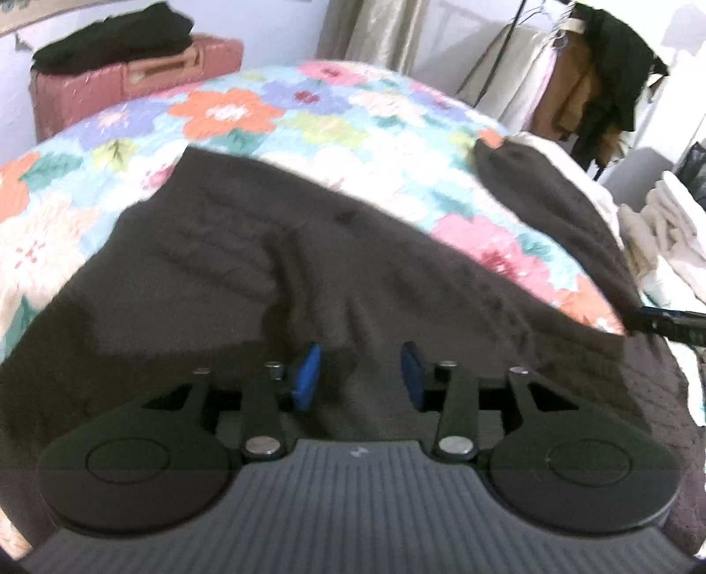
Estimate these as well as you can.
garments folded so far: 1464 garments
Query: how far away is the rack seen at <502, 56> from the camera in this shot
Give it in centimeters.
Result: Roughly 86.3cm from the viewpoint.
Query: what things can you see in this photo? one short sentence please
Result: there's a dark garment spread on a bed with a floral cover, a suitcase with dark cloth on top, clothes hanging on a rack, some pale folded fabric and a gripper in front.
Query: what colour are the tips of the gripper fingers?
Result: blue
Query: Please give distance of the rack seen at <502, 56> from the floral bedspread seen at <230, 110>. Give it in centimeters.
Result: That's roughly 98.4cm.
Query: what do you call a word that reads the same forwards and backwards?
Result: a palindrome
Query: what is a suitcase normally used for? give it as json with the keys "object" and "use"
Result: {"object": "suitcase", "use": "carrying clothes and belongings when travelling"}
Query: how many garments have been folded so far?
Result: 1464 garments
